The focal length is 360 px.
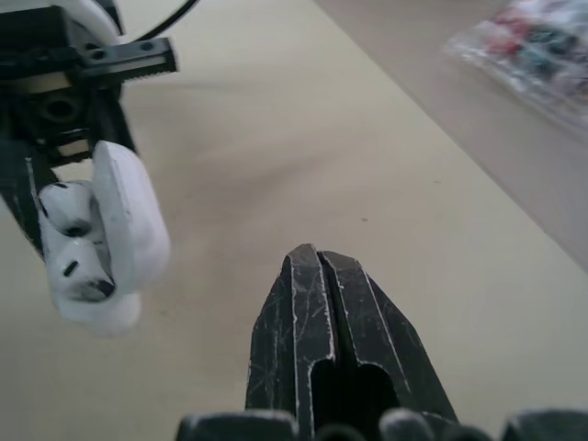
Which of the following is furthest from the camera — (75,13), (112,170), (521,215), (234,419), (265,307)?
(521,215)

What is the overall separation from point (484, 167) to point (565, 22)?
0.168 m

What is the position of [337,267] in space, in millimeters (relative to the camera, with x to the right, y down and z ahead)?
(9, 10, 79)

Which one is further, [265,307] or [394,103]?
[394,103]

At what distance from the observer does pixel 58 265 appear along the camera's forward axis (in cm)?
10.2

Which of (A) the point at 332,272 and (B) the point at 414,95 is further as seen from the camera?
(B) the point at 414,95

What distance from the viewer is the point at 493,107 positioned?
1.057ft

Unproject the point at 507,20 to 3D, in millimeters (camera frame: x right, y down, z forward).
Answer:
(199, -189, 332)

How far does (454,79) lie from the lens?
1.100 ft

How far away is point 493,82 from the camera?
1.106 feet

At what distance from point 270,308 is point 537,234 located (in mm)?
266

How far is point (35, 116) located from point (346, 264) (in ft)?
0.462

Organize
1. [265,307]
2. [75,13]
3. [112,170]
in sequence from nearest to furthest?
1. [265,307]
2. [112,170]
3. [75,13]

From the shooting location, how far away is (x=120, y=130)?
0.461 ft

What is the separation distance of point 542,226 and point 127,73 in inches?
11.35

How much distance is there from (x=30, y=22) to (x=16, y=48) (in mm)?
11

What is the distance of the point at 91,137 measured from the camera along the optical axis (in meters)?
0.158

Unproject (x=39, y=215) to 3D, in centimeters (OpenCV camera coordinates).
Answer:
(-8.4, -0.2, 11.6)

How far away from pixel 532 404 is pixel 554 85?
0.264 m

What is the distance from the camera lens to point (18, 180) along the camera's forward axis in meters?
0.121

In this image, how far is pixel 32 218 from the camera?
4.55 inches

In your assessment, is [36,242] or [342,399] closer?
[342,399]

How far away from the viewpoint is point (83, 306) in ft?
0.333
